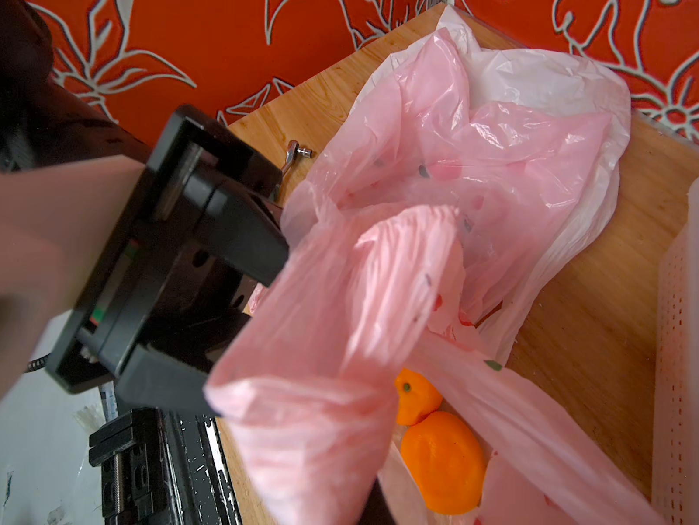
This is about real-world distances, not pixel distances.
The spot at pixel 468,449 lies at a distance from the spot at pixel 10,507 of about 583 mm.
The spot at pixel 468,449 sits 81 mm from the camera.
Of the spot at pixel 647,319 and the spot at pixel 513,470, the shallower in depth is the spot at pixel 513,470.
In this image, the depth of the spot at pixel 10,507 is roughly 357 mm.
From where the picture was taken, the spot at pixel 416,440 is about 285 mm away.
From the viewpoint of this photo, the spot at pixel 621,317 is 342 mm away.
